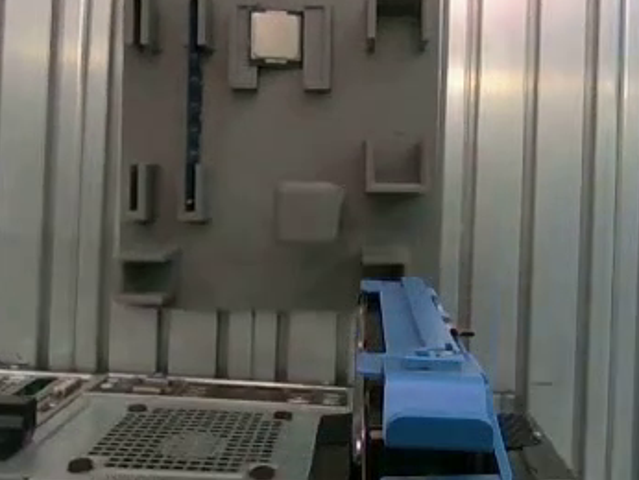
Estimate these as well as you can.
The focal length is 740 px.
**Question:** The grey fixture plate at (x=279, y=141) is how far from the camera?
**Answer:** 480 mm

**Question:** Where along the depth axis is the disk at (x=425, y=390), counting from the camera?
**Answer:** 135 mm

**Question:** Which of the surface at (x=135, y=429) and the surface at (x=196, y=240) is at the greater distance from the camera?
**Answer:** the surface at (x=196, y=240)

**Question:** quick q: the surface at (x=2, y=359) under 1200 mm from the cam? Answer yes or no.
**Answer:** yes

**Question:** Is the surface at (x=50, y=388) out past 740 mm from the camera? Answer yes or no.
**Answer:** no

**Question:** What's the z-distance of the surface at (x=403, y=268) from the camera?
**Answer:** 443 mm

